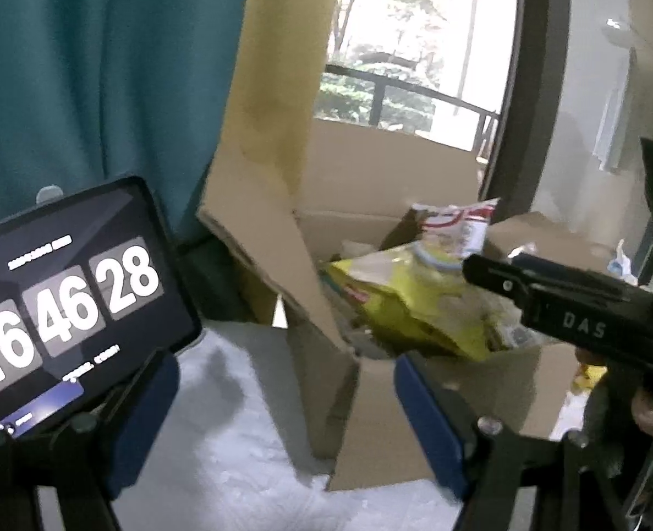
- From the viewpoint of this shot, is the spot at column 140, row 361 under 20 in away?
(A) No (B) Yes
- B
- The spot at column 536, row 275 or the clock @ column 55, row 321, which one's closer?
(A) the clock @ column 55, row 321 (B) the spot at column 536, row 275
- B
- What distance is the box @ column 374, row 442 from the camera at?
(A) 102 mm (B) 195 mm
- B
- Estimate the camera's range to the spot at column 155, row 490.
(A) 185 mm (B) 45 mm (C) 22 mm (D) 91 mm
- A
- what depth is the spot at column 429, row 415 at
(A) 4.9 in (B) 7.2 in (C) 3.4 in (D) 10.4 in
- C
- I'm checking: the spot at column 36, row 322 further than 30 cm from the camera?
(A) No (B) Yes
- A
